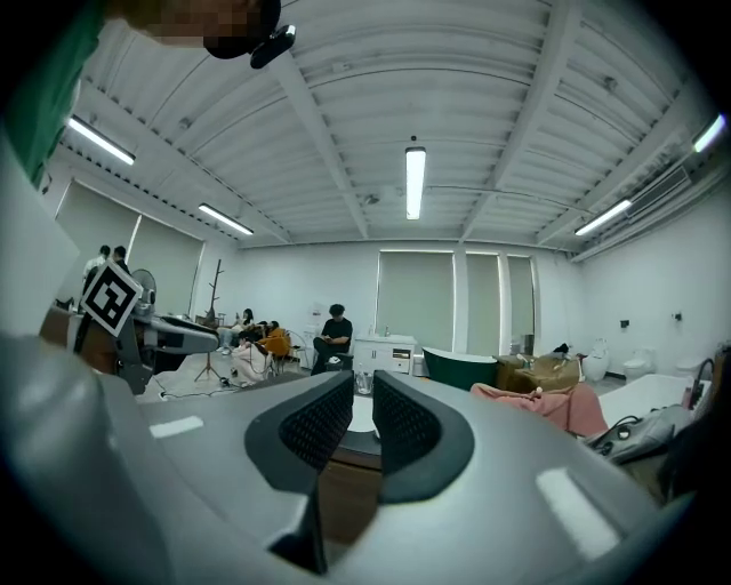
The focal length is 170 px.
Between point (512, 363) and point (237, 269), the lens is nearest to point (512, 363).
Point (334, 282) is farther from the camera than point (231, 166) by 1.92 m.
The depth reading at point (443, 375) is 2.25 m.
